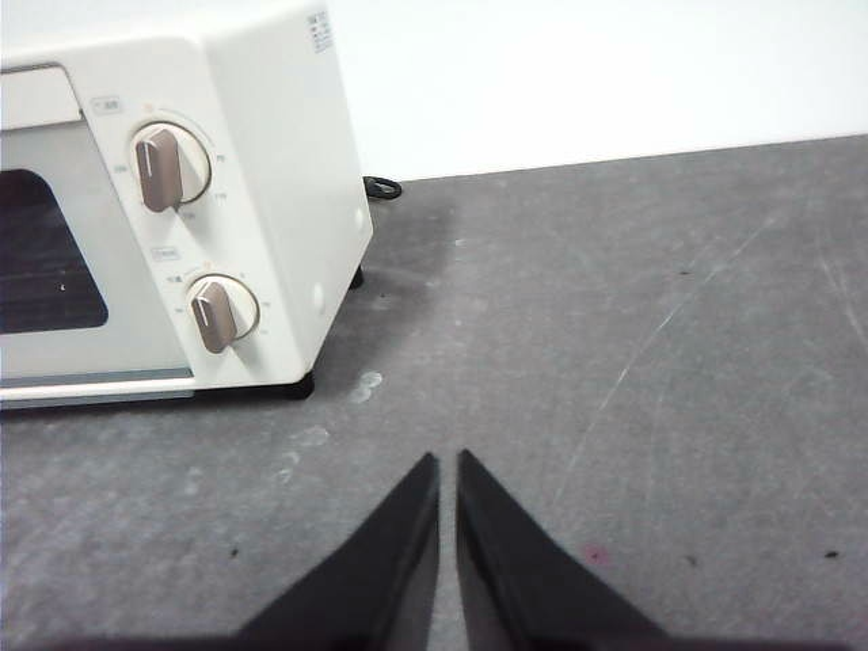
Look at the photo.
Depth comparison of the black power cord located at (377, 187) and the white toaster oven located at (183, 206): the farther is the black power cord.
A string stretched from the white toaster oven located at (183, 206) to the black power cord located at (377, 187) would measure 40.1cm.
